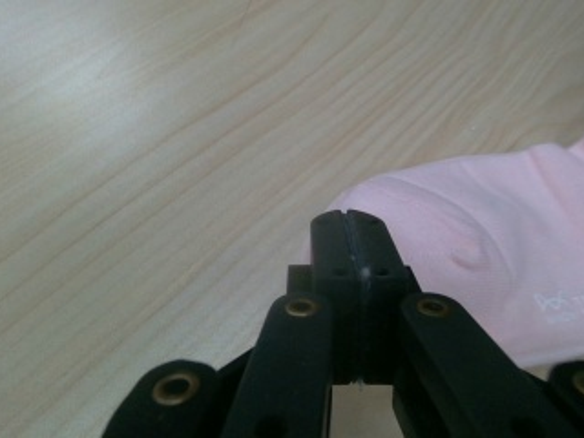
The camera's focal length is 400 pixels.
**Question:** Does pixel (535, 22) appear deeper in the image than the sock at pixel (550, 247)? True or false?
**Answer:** True.

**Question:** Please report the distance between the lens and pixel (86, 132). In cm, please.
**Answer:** 16.0 centimetres.

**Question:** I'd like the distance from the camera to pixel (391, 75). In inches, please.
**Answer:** 7.2 inches.

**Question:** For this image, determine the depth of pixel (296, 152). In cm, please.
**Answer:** 15.9 centimetres.

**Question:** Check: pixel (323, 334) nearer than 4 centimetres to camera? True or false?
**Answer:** False.

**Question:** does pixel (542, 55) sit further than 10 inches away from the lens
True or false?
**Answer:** False.

